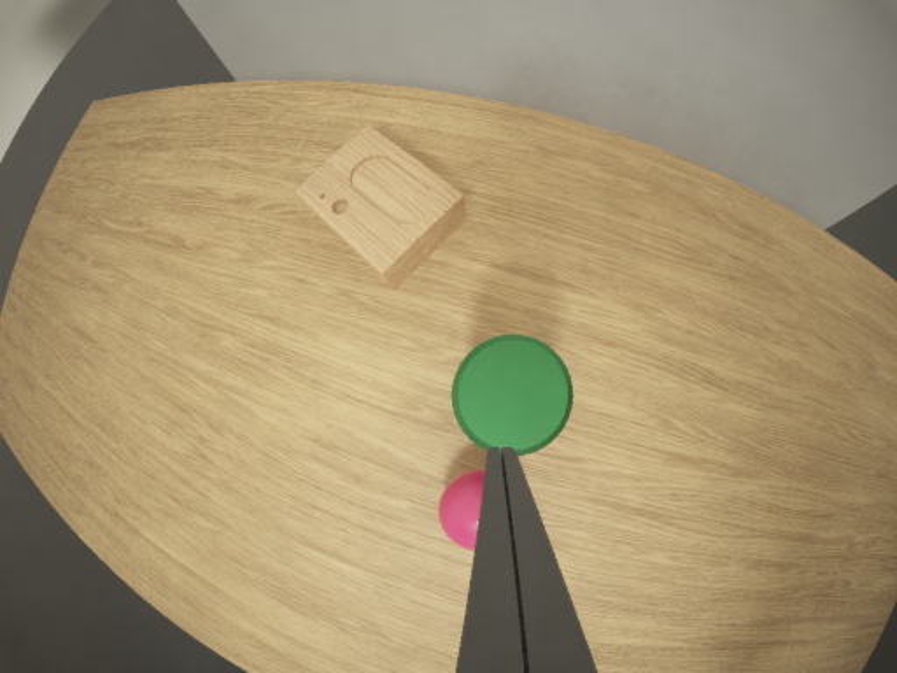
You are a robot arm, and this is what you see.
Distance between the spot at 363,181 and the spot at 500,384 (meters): 0.23
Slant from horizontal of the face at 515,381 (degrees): 0
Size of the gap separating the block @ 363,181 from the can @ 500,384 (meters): 0.10
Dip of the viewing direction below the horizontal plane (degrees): 79
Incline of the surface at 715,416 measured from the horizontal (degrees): 0
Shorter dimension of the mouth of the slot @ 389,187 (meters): 0.04
